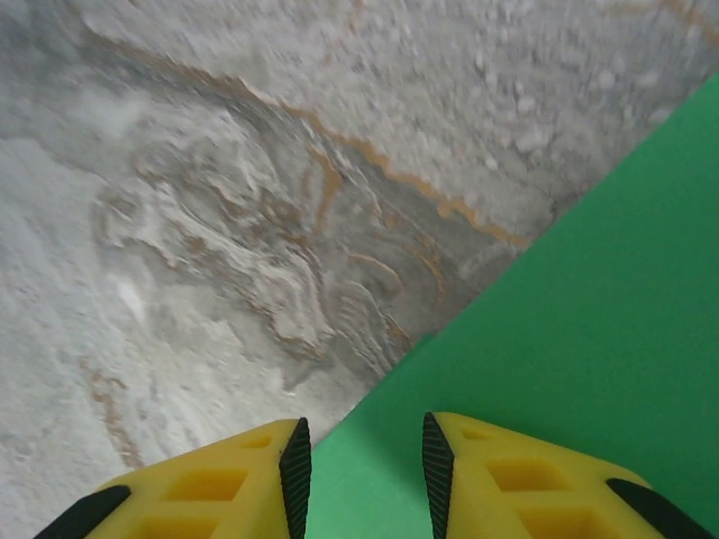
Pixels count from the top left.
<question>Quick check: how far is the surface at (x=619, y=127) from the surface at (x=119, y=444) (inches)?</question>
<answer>Close to 7.0 in.</answer>
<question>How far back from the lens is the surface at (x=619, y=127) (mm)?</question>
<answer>Estimated at 83 mm.</answer>
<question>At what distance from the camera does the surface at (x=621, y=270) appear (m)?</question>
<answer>Maybe 0.079 m.</answer>
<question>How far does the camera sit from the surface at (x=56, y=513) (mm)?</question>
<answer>The camera is 176 mm from the surface at (x=56, y=513).</answer>
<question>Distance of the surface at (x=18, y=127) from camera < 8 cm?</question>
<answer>No</answer>
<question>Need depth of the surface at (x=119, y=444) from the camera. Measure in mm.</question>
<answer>156 mm or so.</answer>
